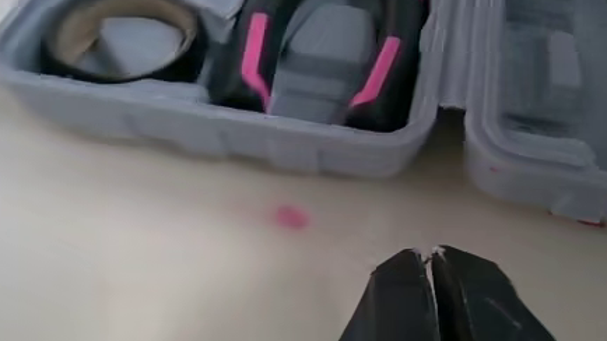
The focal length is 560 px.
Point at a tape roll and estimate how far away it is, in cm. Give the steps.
Location: (73, 32)
Edges: (45, 33), (206, 33)
Size in the image = 206 - 45 = 161 px
Real size ≈ 4.1 cm
Depth = focal length · real size / size in the image = 560 · 4.1 / 161 = 14.3 cm
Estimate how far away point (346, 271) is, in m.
0.131
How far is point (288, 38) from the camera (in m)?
0.164
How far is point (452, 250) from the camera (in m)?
0.090
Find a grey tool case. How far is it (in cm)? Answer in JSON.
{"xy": [539, 44], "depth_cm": 16.8}
